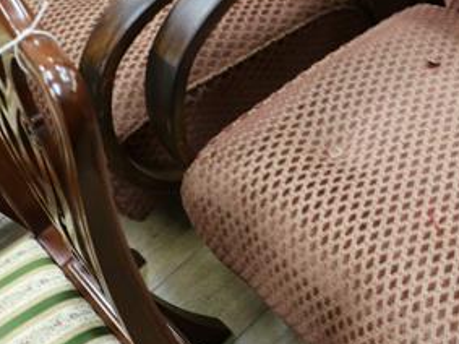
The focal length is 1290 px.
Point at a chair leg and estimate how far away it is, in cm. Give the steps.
Pixel: (195, 325)
Edge pixels: (153, 297), (226, 339)
Span in the image = √((226 - 153)² + (339 - 297)²) = 84 px
Actual span ≈ 11.7 cm
Distance = focal length · actual span / span in the image = 1290 · 11.7 / 84 = 179.7 cm
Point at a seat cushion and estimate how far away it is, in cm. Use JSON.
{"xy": [224, 57], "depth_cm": 179.1}
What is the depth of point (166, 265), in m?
1.951
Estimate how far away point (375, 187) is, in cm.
154.6
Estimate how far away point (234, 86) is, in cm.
179.9
